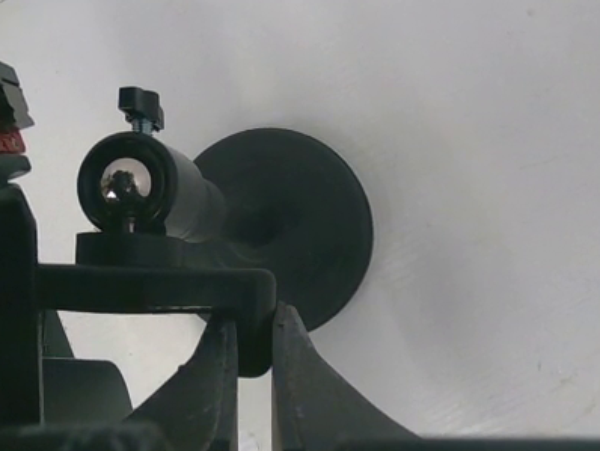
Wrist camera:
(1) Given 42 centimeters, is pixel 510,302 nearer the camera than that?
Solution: yep
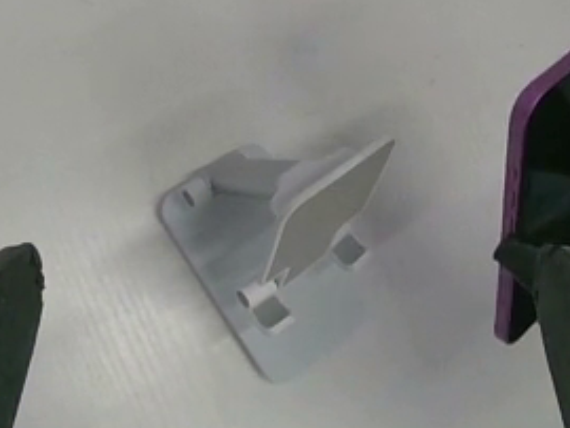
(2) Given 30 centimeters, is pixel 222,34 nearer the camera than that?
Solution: nope
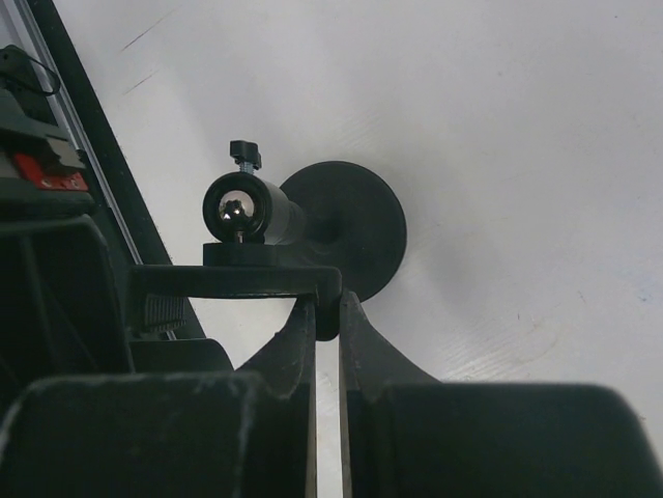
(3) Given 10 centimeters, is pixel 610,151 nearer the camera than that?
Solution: nope
